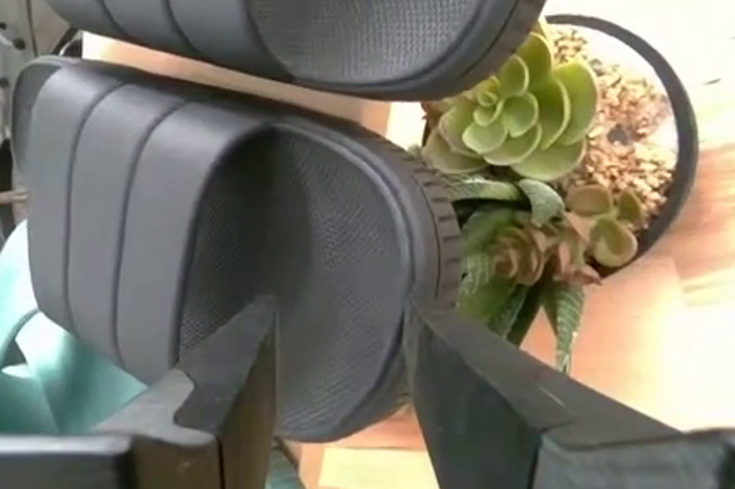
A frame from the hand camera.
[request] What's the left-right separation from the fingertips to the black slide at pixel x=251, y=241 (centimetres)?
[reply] About 2.2 centimetres to the left, I think.
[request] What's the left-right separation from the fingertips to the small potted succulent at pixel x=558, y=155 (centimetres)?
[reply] About 7.9 centimetres to the right, I think.
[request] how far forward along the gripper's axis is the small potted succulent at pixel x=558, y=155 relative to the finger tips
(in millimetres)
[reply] Estimated 91 millimetres.
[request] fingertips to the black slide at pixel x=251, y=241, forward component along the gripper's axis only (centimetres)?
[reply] 2.9 centimetres more.
